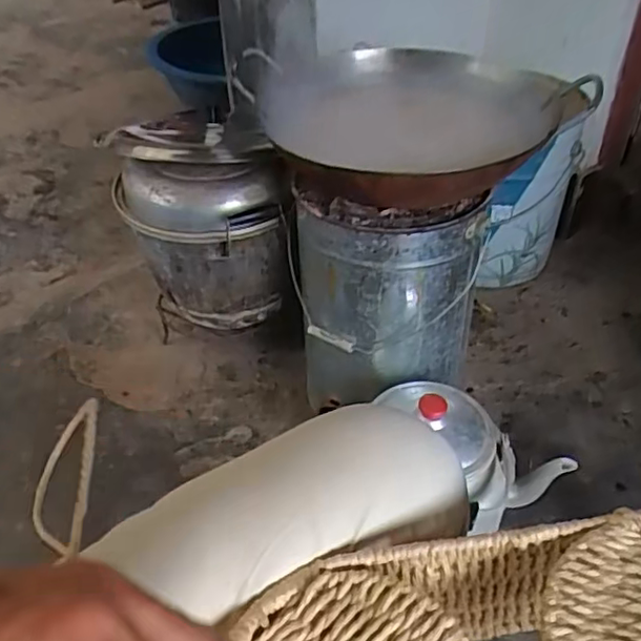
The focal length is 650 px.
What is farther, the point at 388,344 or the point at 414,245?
the point at 388,344

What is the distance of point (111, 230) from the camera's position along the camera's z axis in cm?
152.2

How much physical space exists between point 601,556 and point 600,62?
121.1 centimetres

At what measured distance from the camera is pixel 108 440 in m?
1.00

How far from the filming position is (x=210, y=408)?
1.05m

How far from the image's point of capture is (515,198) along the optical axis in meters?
1.13

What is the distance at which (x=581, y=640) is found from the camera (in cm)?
28.8

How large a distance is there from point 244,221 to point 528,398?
0.53 metres

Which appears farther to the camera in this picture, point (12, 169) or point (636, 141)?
point (12, 169)

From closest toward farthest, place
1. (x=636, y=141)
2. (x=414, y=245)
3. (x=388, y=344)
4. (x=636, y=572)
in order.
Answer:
(x=636, y=572) < (x=414, y=245) < (x=388, y=344) < (x=636, y=141)

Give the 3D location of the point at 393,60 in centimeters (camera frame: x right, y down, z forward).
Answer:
(9.9, -35.1, 88.1)

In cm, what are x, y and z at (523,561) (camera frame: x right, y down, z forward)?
(10.8, 12.8, 34.5)

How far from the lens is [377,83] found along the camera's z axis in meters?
0.92

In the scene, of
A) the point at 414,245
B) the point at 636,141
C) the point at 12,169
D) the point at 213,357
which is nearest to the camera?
the point at 414,245

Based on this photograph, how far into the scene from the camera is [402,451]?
14.62 inches

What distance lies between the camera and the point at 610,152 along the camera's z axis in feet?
4.34

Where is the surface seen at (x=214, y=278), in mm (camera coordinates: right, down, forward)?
(-161, -63, 993)

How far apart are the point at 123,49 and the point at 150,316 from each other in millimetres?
1455

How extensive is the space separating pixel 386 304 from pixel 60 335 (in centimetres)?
64.6

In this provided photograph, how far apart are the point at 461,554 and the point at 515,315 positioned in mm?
927

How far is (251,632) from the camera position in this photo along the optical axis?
1.004ft

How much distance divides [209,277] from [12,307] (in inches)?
21.78

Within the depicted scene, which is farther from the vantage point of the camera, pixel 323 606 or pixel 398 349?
pixel 398 349
